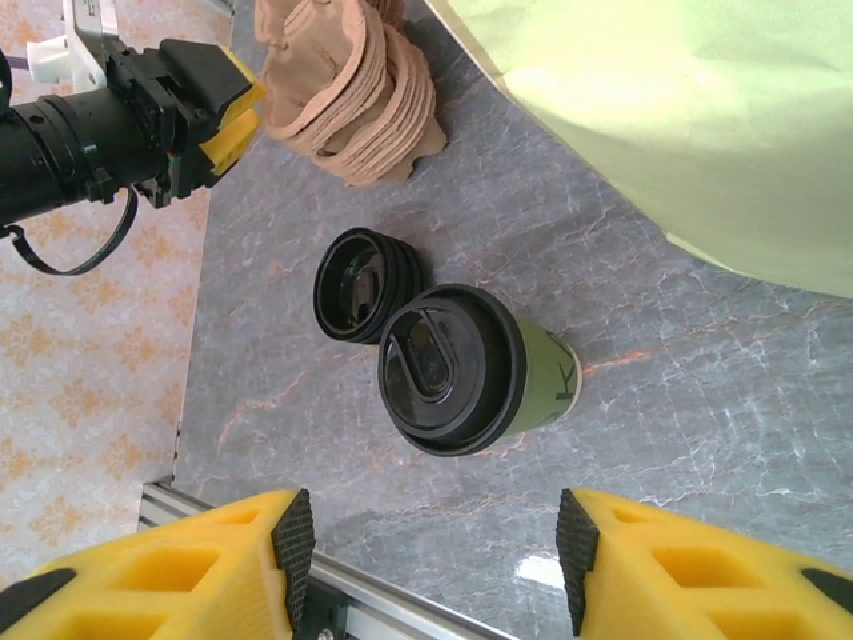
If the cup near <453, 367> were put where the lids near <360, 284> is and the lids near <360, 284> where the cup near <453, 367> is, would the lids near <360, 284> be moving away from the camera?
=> no
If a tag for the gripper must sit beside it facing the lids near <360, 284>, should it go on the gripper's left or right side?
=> left
